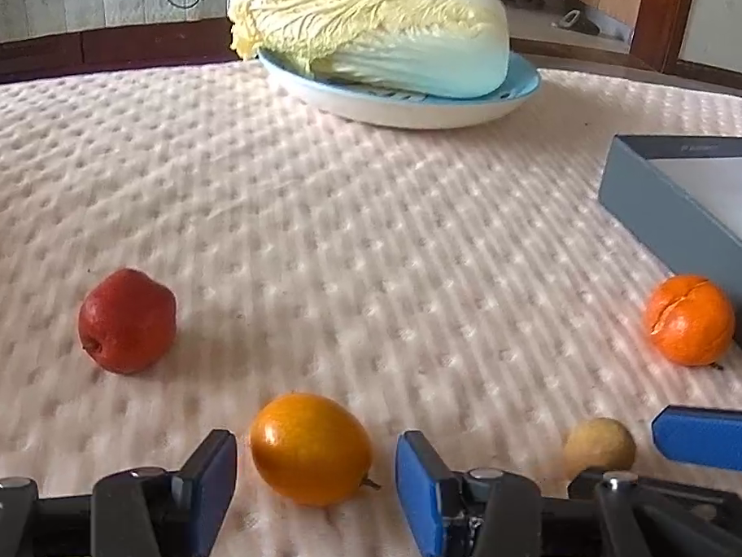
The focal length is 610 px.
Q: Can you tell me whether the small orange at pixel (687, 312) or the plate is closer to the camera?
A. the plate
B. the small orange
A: B
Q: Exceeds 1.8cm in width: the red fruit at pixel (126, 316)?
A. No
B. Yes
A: B
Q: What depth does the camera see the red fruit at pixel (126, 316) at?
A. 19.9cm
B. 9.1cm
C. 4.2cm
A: A
